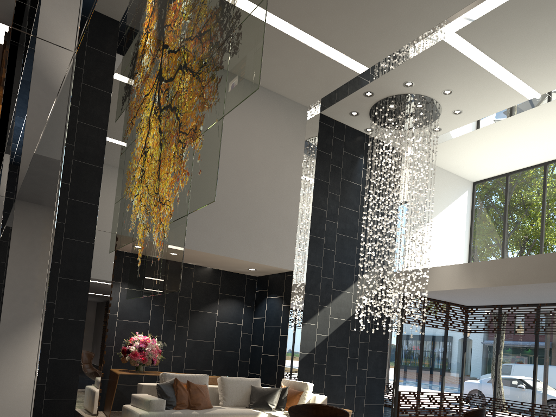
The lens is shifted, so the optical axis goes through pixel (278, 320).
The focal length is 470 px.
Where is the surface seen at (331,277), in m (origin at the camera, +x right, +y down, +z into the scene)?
(1.05, -0.85, 9.17)

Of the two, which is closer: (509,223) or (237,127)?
(237,127)

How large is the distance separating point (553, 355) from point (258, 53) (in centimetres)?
937

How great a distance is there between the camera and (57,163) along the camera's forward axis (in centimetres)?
248

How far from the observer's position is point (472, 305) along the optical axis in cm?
1124

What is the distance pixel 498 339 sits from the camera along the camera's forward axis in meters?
10.7

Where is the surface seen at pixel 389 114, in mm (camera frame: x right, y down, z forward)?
(2103, -3904, 8867)

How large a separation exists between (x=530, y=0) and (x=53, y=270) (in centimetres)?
709

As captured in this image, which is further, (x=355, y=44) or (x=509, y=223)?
(x=509, y=223)

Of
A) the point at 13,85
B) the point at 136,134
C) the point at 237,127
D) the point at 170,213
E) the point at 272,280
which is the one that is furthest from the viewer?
the point at 272,280

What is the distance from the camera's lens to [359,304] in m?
8.82

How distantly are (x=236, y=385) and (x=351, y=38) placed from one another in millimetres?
5358

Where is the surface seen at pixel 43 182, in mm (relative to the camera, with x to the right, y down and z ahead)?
(-1223, -722, 2443)

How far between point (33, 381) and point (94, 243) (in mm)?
4739

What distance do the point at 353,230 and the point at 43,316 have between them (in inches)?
307

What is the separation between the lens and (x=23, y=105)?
2.39 metres

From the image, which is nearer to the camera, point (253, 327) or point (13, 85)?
point (13, 85)

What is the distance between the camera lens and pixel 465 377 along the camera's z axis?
1135cm

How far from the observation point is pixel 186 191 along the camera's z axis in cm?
348

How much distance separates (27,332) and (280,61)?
6.80 metres

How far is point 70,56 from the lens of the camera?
2518 millimetres

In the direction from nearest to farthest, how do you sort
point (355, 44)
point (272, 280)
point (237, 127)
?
point (355, 44), point (237, 127), point (272, 280)

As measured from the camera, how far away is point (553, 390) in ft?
31.6
